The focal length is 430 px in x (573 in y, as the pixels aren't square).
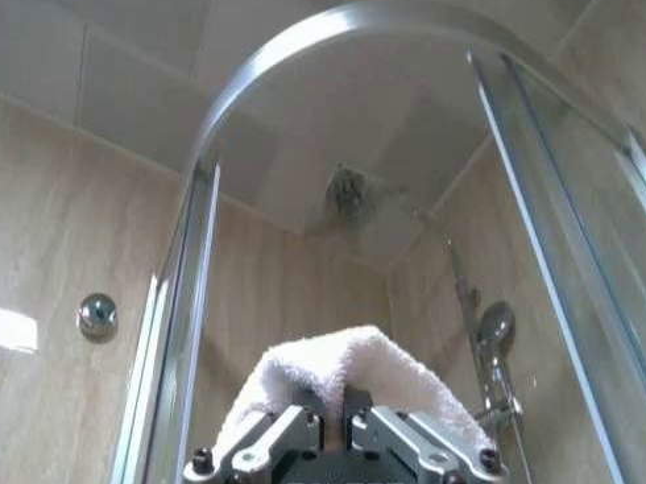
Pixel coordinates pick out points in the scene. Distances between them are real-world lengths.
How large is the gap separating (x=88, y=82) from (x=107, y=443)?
74.0 centimetres

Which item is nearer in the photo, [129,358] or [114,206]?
[129,358]

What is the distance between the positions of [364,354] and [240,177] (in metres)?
1.228

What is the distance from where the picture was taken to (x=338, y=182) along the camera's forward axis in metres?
1.407

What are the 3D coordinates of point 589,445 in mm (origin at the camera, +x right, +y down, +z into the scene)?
(549, 314, 881)

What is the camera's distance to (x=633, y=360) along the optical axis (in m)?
0.525

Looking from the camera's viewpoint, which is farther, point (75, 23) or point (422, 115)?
point (422, 115)

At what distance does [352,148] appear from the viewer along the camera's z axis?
133.1cm

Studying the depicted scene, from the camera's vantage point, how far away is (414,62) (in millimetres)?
1174

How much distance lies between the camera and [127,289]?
1.128 m

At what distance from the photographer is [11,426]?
863 mm

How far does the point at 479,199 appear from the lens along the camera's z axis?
1.318 meters

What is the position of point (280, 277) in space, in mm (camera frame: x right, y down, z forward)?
(-144, 89, 1418)

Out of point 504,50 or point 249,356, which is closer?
point 504,50

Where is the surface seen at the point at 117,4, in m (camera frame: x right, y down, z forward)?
(-0.514, -0.446, 1.063)

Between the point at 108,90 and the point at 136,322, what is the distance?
505 millimetres

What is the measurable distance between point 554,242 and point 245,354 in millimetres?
861

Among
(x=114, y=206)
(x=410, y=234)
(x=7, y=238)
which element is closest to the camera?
(x=7, y=238)

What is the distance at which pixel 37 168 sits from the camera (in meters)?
1.158

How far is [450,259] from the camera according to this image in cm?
137.5

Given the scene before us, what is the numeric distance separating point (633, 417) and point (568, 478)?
0.500 metres

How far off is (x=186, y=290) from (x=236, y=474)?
0.649 m

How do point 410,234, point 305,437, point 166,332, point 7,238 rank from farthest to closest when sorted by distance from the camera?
point 410,234
point 7,238
point 166,332
point 305,437
